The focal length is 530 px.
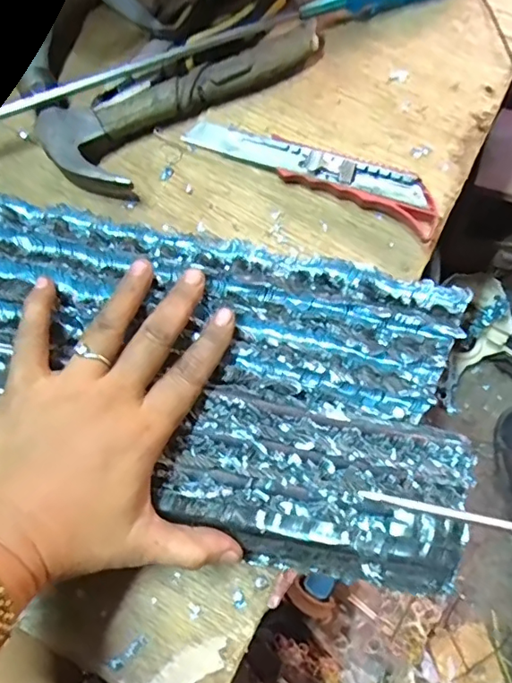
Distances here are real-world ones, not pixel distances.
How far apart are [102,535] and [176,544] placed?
37 mm

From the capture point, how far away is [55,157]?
338mm

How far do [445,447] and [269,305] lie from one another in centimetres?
12.9

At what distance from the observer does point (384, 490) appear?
292mm

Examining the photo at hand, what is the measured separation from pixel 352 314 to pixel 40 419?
171mm

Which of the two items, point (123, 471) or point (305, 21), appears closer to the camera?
point (123, 471)

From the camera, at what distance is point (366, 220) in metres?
0.352

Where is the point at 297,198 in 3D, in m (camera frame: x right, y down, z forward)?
(0.028, -0.096, 0.355)

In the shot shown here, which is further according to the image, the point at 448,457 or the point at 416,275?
the point at 416,275

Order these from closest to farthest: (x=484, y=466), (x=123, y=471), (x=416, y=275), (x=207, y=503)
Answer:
(x=123, y=471)
(x=207, y=503)
(x=416, y=275)
(x=484, y=466)

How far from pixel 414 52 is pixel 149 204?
0.225 meters

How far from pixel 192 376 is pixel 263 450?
2.25 inches

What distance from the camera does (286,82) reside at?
1.230 ft

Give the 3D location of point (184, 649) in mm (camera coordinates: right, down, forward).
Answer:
(-38, 165, 283)

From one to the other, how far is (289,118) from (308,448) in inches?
9.02

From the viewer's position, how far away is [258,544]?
280mm

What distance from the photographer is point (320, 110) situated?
1.218 ft

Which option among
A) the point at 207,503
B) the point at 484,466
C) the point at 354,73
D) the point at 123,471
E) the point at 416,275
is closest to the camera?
the point at 123,471

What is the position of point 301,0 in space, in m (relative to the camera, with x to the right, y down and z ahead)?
(0.031, -0.237, 0.367)

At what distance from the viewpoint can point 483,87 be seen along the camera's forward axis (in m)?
0.377

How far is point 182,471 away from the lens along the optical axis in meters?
0.275

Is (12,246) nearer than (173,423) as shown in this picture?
No

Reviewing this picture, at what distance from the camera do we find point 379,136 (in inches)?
14.47
